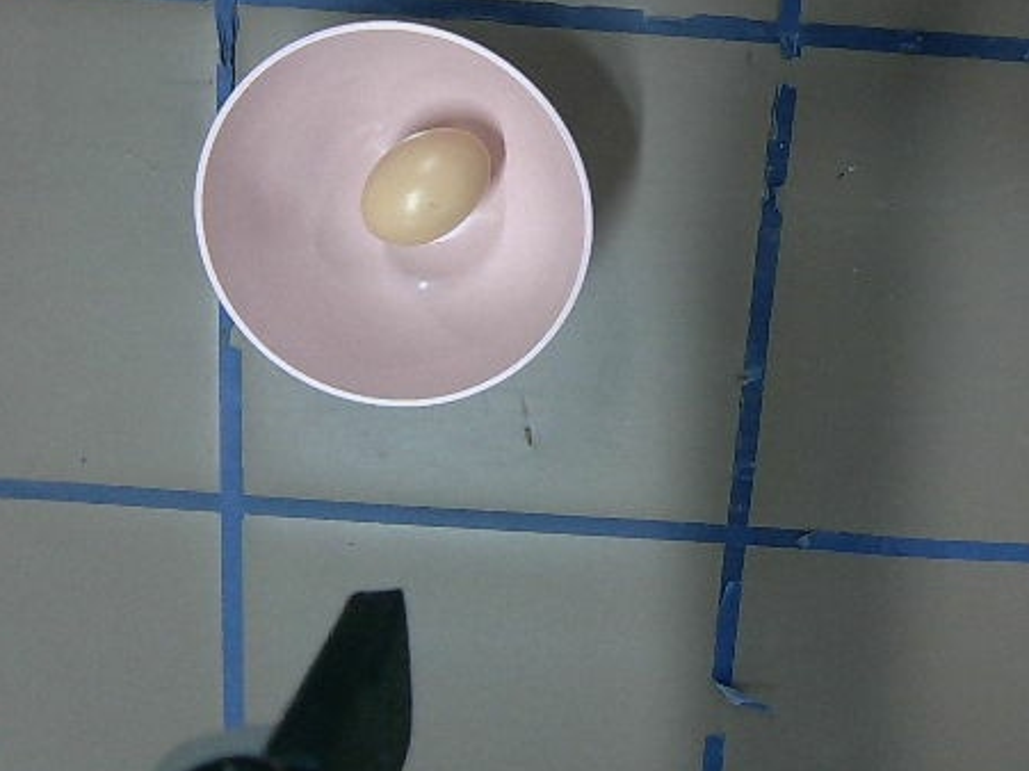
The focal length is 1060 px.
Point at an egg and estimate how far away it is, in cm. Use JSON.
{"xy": [430, 183], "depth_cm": 42.3}
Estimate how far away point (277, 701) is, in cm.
52.8
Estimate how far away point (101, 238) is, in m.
0.47
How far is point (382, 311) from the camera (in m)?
0.45
